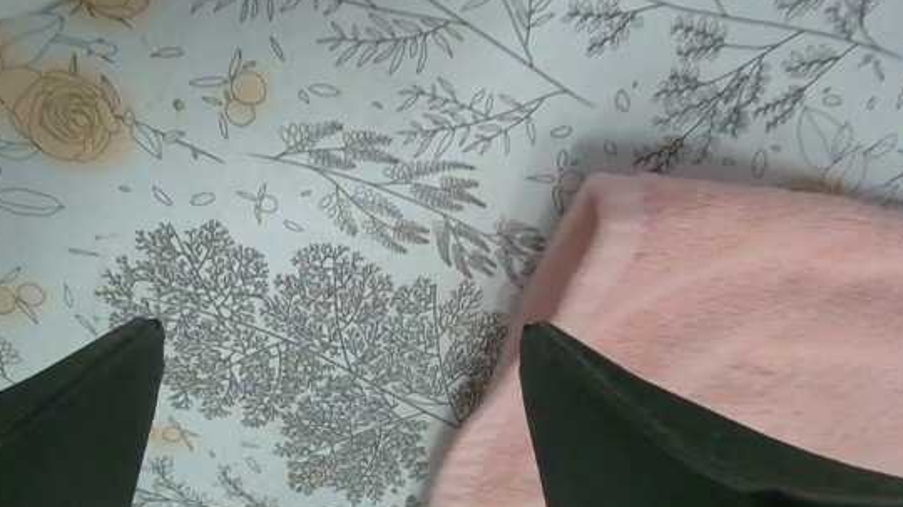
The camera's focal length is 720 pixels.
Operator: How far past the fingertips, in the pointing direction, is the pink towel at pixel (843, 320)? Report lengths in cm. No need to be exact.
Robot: Approx. 7 cm.
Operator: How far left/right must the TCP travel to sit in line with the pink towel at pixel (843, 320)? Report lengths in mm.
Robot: Right: 186 mm.
